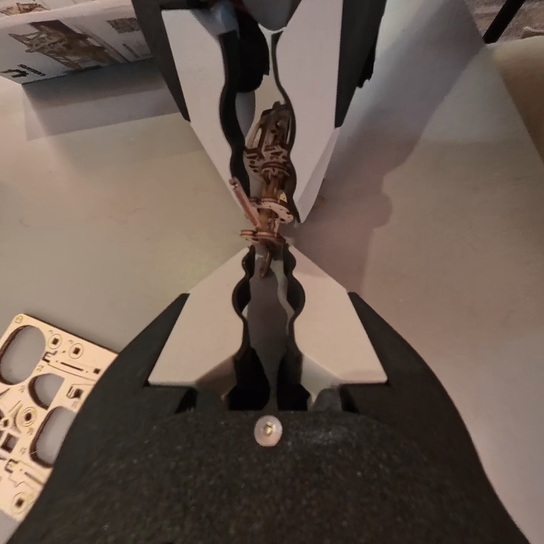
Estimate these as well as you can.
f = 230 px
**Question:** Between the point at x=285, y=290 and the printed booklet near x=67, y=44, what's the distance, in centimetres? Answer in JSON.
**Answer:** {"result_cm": 25.8}

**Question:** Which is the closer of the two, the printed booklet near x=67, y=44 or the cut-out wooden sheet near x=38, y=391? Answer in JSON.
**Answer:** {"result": "cut-out wooden sheet"}

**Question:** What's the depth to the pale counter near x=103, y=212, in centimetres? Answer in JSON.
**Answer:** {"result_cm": 18.0}

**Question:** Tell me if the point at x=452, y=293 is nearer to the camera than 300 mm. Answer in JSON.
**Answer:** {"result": true}

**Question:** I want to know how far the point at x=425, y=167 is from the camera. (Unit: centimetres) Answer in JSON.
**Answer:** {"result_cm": 17.8}

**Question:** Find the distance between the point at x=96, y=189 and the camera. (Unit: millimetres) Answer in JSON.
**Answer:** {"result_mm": 186}

